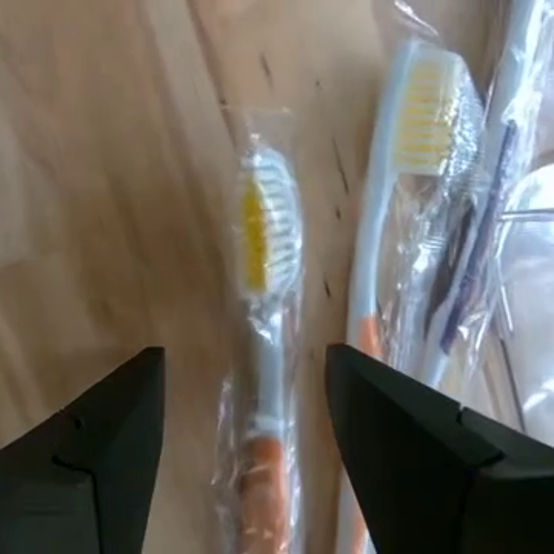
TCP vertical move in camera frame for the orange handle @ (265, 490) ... Down
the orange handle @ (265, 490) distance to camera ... 5 inches
